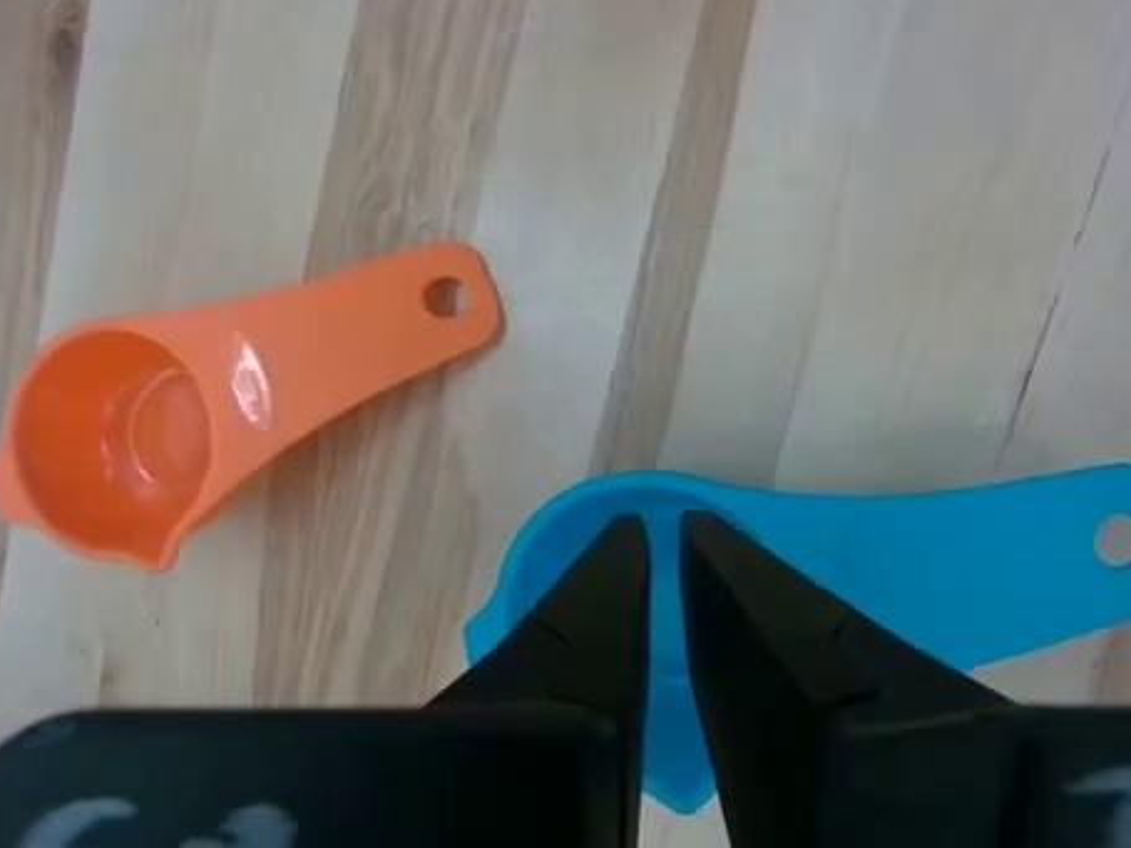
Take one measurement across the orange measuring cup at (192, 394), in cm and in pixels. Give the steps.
Real size ≈ 12.4 cm
Opposite edges: (14, 520), (393, 254)
Size in the image = sqrt((393 - 14)^2 + (520 - 254)^2) = 463 px
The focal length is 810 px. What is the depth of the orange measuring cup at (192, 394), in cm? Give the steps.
Depth = focal length * real size / size in the image = 810 * 12.4 / 463 = 21.7 cm
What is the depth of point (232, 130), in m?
0.23
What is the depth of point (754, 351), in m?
0.20
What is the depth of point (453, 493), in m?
0.22
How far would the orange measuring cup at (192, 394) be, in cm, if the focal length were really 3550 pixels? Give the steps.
Depth = focal length * real size / size in the image = 3550 * 12.4 / 463 = 95.1 cm
